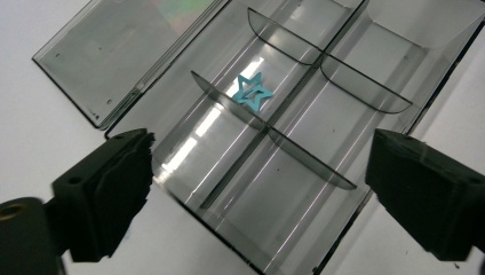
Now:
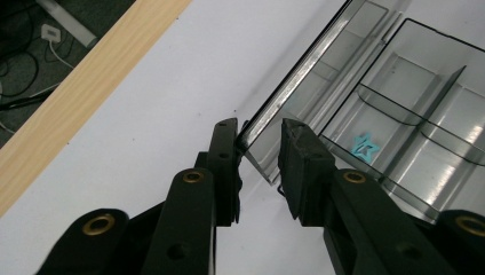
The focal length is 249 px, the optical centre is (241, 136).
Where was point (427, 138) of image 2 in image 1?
[328, 79]
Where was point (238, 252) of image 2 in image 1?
hidden
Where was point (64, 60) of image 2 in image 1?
out of view
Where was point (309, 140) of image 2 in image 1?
on the gripper
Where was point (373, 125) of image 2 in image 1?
[265, 65]
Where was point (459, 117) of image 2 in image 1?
[368, 56]
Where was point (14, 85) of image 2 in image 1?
out of view
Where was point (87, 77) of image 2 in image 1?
out of view
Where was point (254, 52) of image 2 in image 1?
out of view
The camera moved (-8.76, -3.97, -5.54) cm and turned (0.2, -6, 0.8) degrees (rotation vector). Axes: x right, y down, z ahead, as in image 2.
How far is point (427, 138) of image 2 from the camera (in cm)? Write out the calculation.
Same point in image 1: (328, 79)
Lens distortion: small
Corrected for the turn = (328, 79) rotated by (-0.2, 6, -0.8) degrees = (358, 76)
Parallax in x = 358 − 427 = -69 px
Pixels from centre = 358 − 241 = 117 px
Depth = (focal length × move right − pixels from centre × move ahead) / parallax = (249 × (-8.76) − 117 × (-5.54)) / (-69) = (-2181.24 − (-648.18)) / (-69) = -1533.06 / (-69) = 22.2 cm
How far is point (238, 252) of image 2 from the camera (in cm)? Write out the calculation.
Same point in image 1: hidden, so can't triangulate
Estimated depth ≈ 22.4 cm
